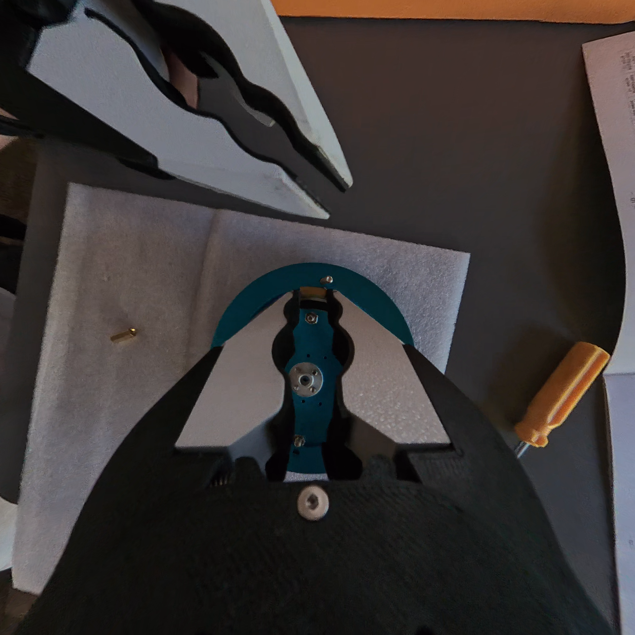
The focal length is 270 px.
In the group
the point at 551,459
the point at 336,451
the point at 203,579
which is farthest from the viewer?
the point at 551,459

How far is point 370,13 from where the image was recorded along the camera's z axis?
0.17m

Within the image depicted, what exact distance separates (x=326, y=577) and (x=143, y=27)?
17.9 cm

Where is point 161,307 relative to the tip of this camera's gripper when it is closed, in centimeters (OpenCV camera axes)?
(-10.8, 0.6, 3.4)

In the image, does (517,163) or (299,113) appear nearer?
(299,113)

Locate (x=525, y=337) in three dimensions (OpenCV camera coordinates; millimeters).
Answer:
(132, 13, 170)

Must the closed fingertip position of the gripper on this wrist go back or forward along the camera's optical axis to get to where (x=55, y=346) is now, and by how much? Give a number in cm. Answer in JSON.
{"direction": "forward", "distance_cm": 4.0}

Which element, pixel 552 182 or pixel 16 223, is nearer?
pixel 552 182

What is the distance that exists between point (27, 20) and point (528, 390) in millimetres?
276

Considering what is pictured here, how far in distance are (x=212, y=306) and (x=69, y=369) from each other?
11.7 cm

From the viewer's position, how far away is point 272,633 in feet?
0.12

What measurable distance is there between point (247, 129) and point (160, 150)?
0.380ft

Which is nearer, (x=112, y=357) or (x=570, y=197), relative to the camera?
(x=570, y=197)

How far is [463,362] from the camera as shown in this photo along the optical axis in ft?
0.57

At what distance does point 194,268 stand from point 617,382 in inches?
11.10

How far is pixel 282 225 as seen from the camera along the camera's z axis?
0.18 m

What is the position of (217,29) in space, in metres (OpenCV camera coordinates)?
(-0.031, -0.090, 0.084)

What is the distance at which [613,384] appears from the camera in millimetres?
165

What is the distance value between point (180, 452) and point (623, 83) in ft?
0.94

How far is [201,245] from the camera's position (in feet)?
0.61

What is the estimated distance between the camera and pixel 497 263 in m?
0.17

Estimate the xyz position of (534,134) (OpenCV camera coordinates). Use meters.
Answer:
(0.135, -0.114, 0.166)

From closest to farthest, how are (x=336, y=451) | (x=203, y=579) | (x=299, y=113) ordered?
(x=203, y=579) → (x=299, y=113) → (x=336, y=451)

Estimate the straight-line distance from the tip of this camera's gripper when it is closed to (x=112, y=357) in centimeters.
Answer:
15.5

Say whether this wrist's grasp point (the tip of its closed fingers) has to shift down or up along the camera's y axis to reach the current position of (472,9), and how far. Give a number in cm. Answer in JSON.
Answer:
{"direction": "up", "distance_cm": 17.3}

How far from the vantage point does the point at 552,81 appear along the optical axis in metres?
0.16

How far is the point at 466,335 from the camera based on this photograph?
0.568 feet
